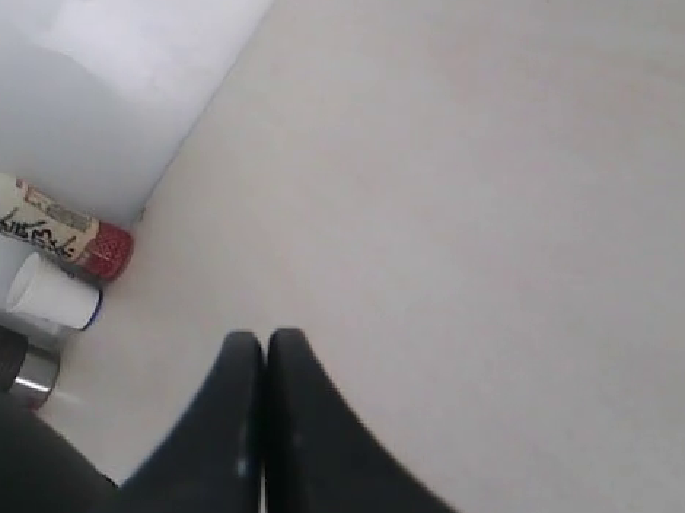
Can u tell how long the white cup is
In millimeters, please. No need to be exact. Number only.
106
Can I get the width of the white cup in millimeters? No need to be exact. Number only.
59
Please tell me the depth of the white cup as seen from the camera. In millimeters, please. No need to be exact. Number only.
846
